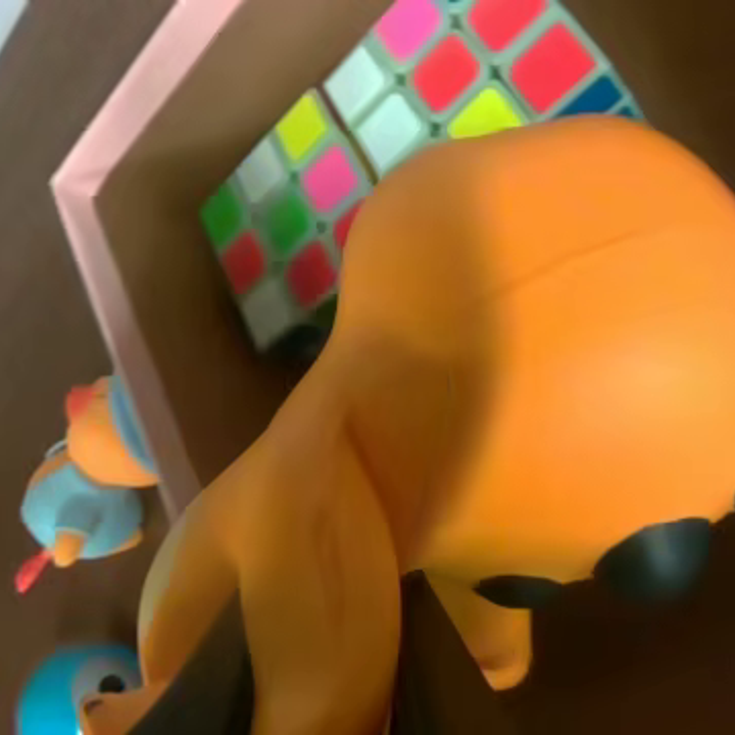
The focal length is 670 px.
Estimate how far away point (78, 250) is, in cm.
18.9
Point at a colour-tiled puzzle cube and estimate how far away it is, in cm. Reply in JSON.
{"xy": [468, 68], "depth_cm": 16.2}
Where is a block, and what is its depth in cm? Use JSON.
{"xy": [550, 68], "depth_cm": 15.0}
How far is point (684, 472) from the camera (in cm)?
9.0
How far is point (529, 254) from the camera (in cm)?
8.9
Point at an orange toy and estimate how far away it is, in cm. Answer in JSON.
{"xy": [513, 446], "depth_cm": 8.8}
